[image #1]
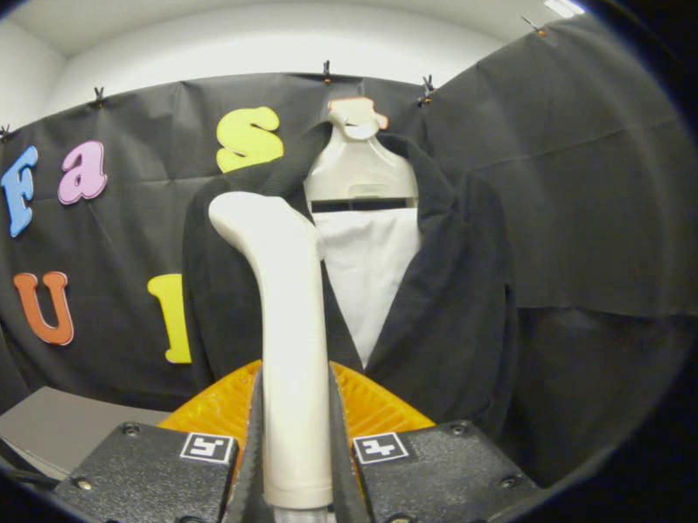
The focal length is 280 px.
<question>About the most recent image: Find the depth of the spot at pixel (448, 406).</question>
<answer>About 31.7 centimeters</answer>
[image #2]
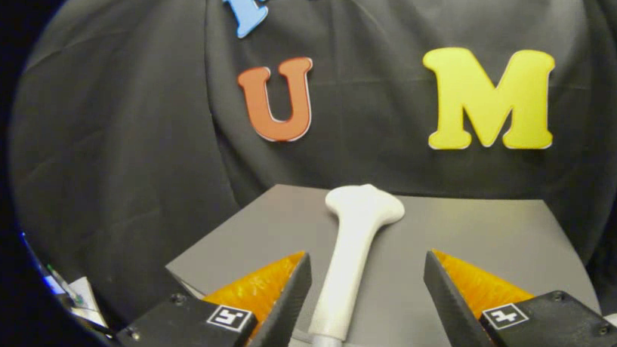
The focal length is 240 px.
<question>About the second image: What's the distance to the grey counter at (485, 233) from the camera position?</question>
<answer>About 24.5 centimeters</answer>
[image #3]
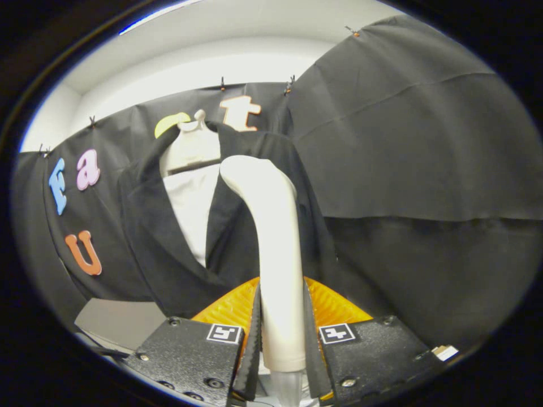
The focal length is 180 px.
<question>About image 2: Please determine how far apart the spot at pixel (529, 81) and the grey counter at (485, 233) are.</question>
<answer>About 54.1 centimeters</answer>
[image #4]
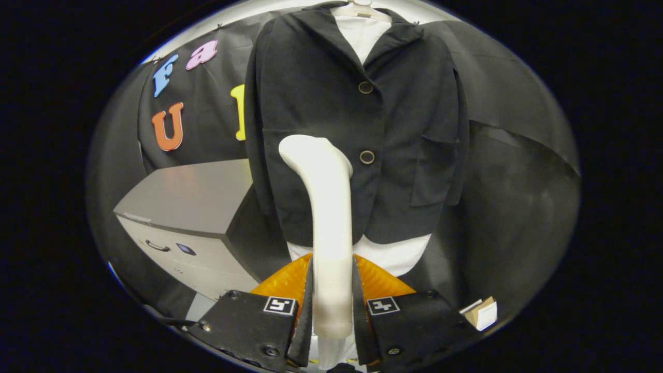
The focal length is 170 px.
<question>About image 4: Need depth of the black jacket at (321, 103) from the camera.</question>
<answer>About 22.3 centimeters</answer>
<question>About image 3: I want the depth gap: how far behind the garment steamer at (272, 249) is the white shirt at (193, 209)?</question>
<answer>About 20.3 centimeters</answer>
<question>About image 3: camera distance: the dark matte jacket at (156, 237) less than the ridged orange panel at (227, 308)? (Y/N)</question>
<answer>N</answer>
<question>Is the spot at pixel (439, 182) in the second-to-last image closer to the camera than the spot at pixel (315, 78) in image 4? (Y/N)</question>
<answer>N</answer>
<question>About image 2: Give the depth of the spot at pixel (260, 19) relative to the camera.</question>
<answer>About 70.7 centimeters</answer>
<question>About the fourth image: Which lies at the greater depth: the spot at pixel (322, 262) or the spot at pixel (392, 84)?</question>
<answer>The spot at pixel (392, 84)</answer>
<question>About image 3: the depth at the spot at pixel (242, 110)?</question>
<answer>About 82.3 centimeters</answer>
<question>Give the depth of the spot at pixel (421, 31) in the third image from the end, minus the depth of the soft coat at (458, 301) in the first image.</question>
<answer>17.9 centimeters</answer>
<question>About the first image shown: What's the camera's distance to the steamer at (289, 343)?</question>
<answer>About 11.7 centimeters</answer>
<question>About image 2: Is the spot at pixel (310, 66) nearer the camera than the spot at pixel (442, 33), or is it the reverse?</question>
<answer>The spot at pixel (442, 33)</answer>
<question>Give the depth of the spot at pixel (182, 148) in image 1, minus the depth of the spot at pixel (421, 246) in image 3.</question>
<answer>27.4 centimeters</answer>
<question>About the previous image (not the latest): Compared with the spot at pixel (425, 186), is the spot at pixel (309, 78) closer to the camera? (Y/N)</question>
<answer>N</answer>
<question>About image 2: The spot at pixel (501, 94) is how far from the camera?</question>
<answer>About 46.1 centimeters</answer>
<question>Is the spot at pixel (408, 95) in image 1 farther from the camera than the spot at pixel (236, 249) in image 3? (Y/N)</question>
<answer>Y</answer>
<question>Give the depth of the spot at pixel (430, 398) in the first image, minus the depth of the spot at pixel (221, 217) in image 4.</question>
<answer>9.5 centimeters</answer>
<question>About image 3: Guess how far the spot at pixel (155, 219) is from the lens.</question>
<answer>About 29.2 centimeters</answer>
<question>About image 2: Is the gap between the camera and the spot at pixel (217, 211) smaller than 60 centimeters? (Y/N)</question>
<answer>N</answer>
